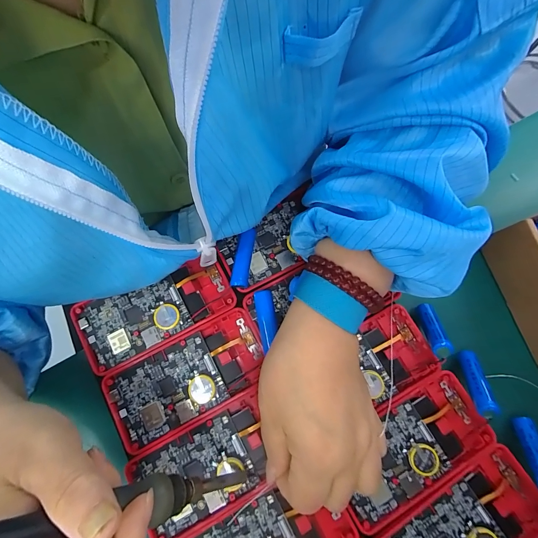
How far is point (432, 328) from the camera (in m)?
0.24
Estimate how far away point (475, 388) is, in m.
0.24
